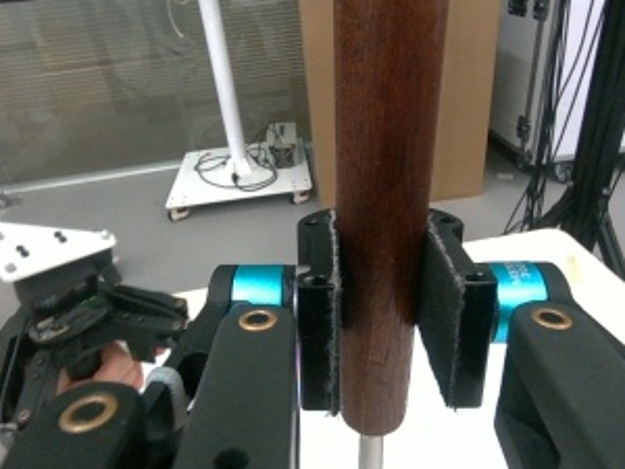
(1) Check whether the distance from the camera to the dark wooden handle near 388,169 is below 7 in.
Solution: yep
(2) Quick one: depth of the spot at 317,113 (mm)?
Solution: 1932
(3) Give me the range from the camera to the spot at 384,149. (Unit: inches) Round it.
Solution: 3
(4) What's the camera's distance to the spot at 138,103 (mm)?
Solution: 2662
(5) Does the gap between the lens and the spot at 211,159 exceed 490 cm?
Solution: nope
